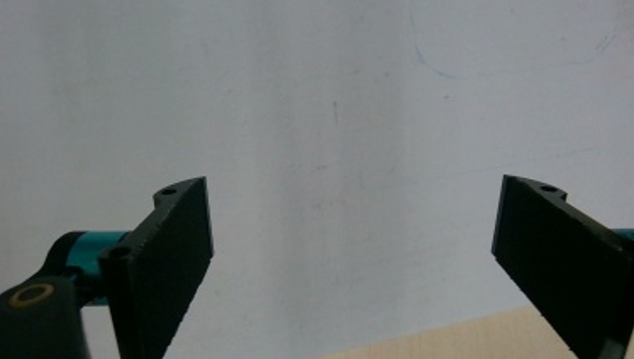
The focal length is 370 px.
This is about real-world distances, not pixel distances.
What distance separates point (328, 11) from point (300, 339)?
0.775 feet

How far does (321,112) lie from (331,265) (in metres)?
0.11

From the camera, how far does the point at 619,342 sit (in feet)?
0.23

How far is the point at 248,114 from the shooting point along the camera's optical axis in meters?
0.24

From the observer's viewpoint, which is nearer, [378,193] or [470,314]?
[378,193]

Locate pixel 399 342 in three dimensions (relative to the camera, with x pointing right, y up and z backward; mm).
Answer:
(69, -138, -313)

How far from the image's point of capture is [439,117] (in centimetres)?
27.2

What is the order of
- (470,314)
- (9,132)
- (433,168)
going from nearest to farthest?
(9,132) < (433,168) < (470,314)

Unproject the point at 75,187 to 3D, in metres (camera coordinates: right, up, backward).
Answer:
(-0.152, -0.005, -0.229)

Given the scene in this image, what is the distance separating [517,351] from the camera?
0.34 m

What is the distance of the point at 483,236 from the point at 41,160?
317mm

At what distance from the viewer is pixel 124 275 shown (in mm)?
62

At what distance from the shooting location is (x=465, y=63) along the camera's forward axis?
0.27 meters

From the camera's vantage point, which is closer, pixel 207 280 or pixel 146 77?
pixel 146 77

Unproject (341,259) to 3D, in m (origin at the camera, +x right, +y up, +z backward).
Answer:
(0.018, -0.059, -0.274)

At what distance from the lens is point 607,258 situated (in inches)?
2.72

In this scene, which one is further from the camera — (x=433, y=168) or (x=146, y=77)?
(x=433, y=168)

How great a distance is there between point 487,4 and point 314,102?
5.85 inches

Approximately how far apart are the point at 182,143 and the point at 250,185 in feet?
0.17

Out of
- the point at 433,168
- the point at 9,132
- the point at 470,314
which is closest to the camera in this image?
the point at 9,132

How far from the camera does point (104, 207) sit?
0.768 ft

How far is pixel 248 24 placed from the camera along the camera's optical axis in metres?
0.23

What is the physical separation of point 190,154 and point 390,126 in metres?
0.14
